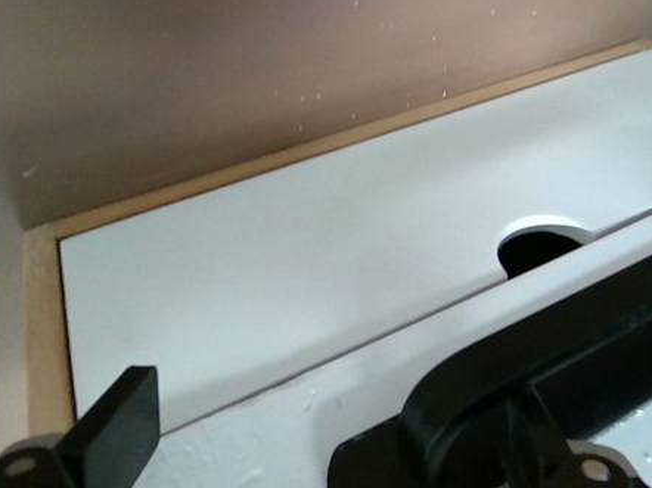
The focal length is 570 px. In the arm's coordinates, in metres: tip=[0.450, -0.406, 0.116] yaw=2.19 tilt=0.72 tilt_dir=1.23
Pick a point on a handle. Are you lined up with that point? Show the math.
Handle: at (596, 364)
Going straight down, the gripper lands at: (209, 150)
Gap right in the image ~ 0.064 m
Gap up in the image ~ 0.011 m (measured parallel to the ground, though from here the point appears below the landing spot)
Image right, in the arm's axes = (cos(yaw), sin(yaw)) = (cos(2.19), sin(2.19)) = (-0.580, 0.814)
Image up, in the arm's axes = (-sin(yaw), cos(yaw)) = (-0.814, -0.580)
Move = gap right * image right + gap up * image up = 0.064 * (-0.580, 0.814) + 0.011 * (-0.814, -0.580) = (-0.046, 0.046) m
Goal = tip + move = (0.450, -0.406) + (-0.046, 0.046) = (0.404, -0.360) m
Length of the move = sqrt((-0.046)**2 + 0.046**2) = 0.065 m
Lined up (within 0.02 m)? 0.065 >= 0.02, so no
